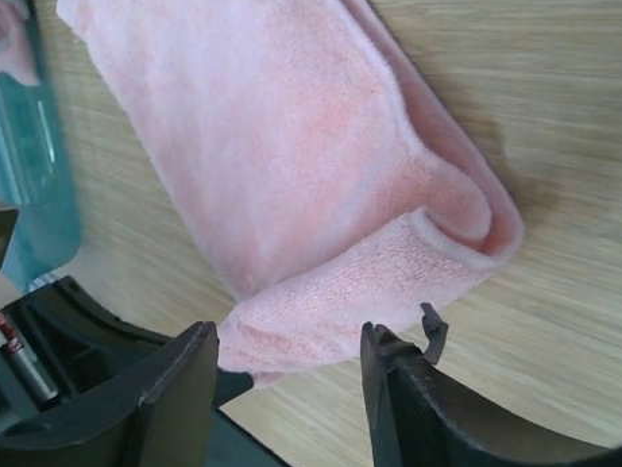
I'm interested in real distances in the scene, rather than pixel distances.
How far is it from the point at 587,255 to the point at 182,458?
0.16 m

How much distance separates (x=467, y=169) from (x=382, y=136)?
0.04 metres

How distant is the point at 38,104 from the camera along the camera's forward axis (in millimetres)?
531

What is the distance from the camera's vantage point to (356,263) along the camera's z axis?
23.5cm

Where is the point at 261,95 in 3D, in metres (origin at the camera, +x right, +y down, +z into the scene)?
(-0.027, -0.074, 0.290)

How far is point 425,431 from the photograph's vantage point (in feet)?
0.24

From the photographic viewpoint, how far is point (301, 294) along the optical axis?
0.815 feet

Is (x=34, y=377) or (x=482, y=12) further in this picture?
(x=34, y=377)

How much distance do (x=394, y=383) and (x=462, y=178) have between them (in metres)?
0.14

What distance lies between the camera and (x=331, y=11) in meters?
0.24

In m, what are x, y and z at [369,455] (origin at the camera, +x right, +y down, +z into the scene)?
(0.036, 0.139, 0.324)

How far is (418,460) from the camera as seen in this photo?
77 mm

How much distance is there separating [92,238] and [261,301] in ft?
1.16

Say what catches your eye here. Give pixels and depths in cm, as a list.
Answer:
- tray (12, 146): 53.1 cm

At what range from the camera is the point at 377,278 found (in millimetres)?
229

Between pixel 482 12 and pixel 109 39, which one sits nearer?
pixel 482 12

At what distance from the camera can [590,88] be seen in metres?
0.18

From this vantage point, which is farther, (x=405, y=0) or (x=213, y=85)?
(x=213, y=85)
